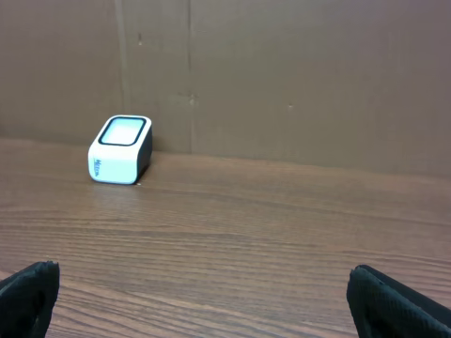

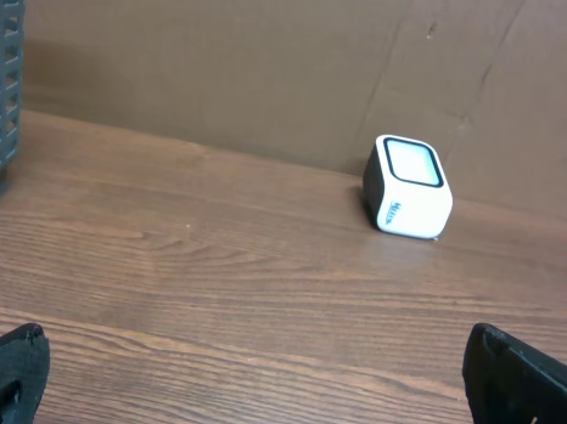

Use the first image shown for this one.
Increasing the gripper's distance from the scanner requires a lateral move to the right.
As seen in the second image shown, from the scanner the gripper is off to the left.
